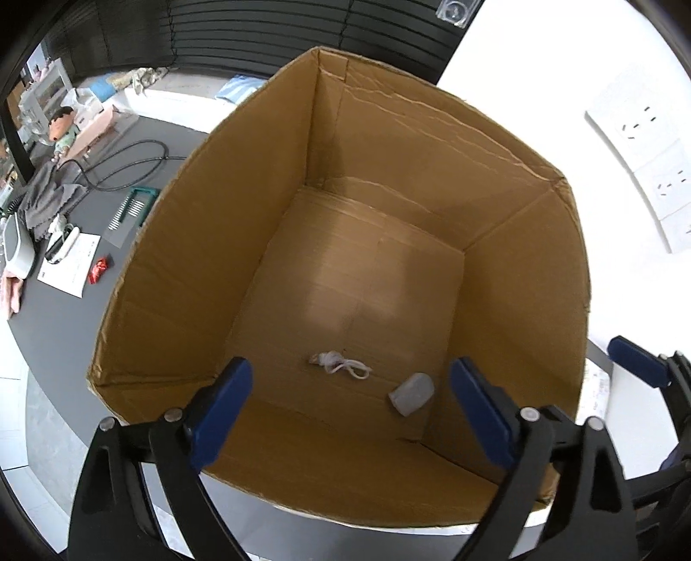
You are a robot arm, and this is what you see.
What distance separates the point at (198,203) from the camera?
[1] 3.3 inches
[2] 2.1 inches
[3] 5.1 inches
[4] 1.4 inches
[3]
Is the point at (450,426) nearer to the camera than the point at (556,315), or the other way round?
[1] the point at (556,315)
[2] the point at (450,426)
[1]
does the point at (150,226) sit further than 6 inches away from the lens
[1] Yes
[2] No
[2]
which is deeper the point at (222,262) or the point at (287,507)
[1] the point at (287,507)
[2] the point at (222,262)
[2]
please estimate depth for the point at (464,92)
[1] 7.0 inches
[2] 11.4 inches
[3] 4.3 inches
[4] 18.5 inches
[1]
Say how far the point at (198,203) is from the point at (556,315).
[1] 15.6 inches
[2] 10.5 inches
[2]
